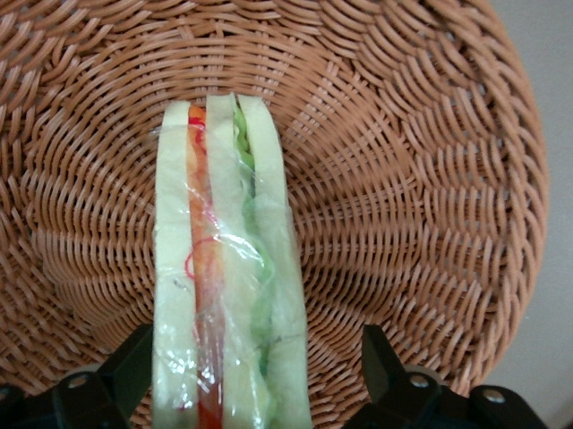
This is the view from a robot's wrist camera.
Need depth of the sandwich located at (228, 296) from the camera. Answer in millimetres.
109 millimetres

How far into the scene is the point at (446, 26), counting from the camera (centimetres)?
12.8 centimetres

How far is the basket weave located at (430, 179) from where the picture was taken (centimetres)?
18.1 centimetres

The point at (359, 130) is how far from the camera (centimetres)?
17.6 centimetres

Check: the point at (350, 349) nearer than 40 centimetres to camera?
yes

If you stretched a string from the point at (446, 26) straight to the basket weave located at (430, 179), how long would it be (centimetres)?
7.5 centimetres

